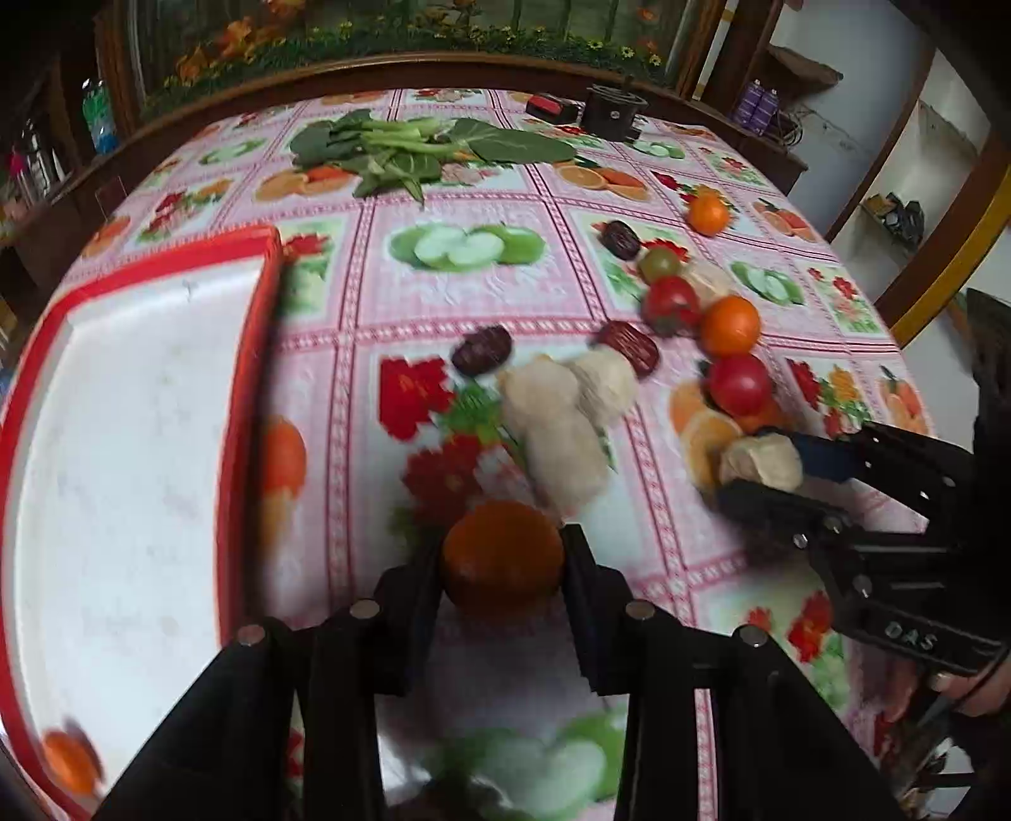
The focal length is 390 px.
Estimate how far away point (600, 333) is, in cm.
16.0
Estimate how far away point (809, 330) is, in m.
0.222
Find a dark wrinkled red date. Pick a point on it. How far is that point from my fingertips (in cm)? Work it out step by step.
Where the fingertips would meet: pixel (499, 536), depth ≈ 13.1 cm
Dark wrinkled red date: pixel (486, 348), depth ≈ 14.8 cm
Forward = object depth - fingertip depth = 14.8 - 13.1 = 1.7 cm
Right of the fingertips ≈ -0.5 cm
Down from the fingertips ≈ -6.8 cm
Distance = sqrt(forward^2 + right^2 + down^2) = sqrt(1.7^2 + (-0.5)^2 + (-6.8)^2) = 7.0 cm
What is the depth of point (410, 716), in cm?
9.9
